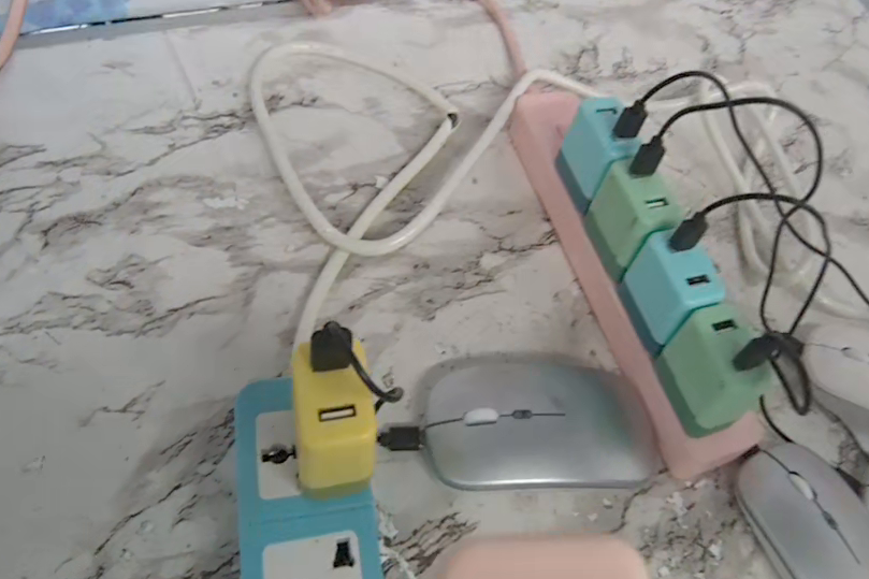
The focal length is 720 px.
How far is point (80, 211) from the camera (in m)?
0.35
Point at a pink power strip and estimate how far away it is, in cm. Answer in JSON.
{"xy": [547, 110], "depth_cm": 43.7}
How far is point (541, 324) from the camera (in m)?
0.39
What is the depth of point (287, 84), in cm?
43.1
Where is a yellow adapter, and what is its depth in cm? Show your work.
Pixel: (332, 395)
Edge pixels: (329, 324), (342, 494)
Size in the image = sqrt((342 - 329)^2 + (494 - 324)^2) = 170 px
Physical size ≈ 6.2 cm
Depth = focal length * physical size / size in the image = 720 * 6.2 / 170 = 26.3 cm
